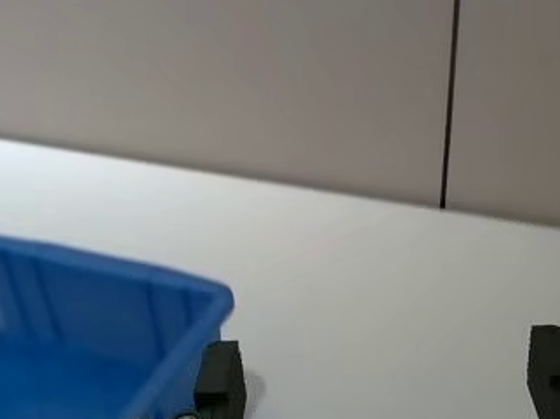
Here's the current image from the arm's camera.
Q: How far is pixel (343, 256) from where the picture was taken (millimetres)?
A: ~516 millimetres
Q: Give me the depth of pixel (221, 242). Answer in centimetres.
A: ~54.0 centimetres
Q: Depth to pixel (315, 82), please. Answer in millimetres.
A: ~554 millimetres
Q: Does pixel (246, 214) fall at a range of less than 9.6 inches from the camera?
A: nope
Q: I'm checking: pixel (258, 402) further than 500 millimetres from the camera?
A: nope
